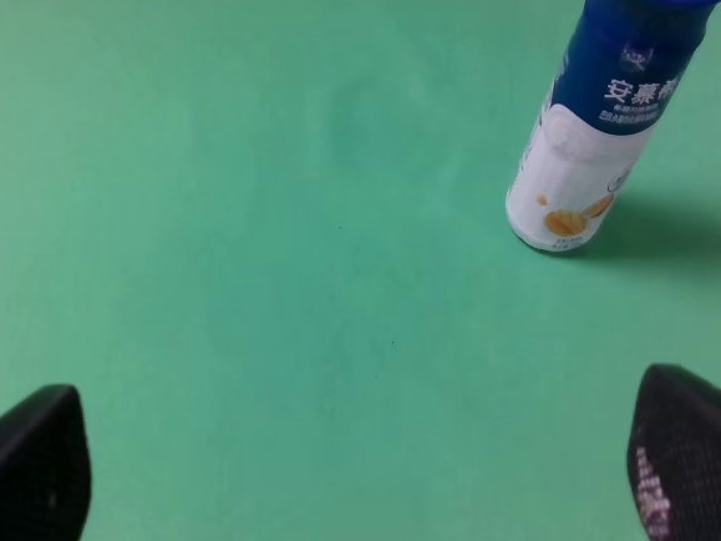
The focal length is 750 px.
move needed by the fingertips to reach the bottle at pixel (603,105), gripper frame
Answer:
Right 10.0 centimeters, up 1.3 centimeters, forward 18.0 centimeters
